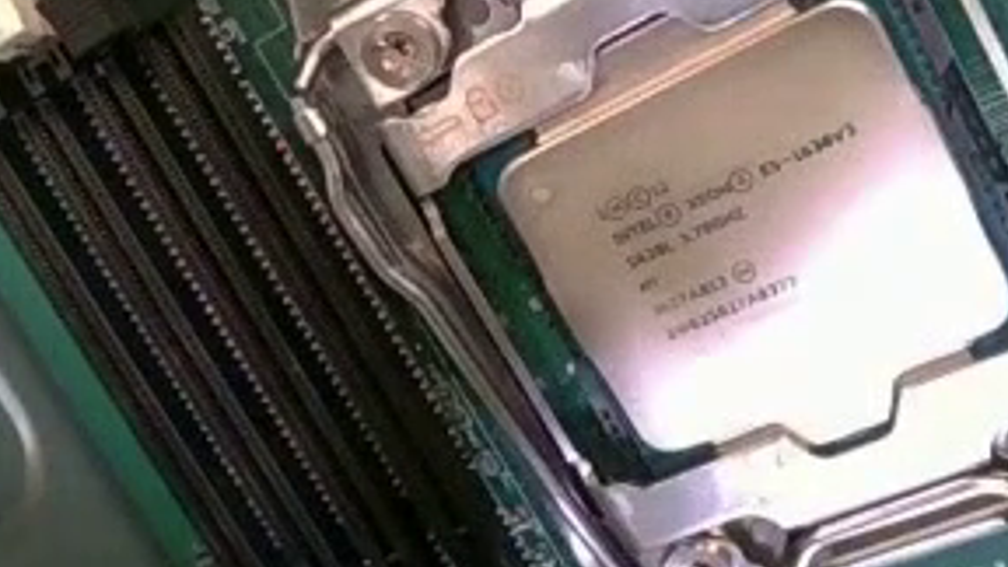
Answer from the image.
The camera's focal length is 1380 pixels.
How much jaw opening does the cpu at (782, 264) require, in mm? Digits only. 43
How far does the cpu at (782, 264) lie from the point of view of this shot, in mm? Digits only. 144
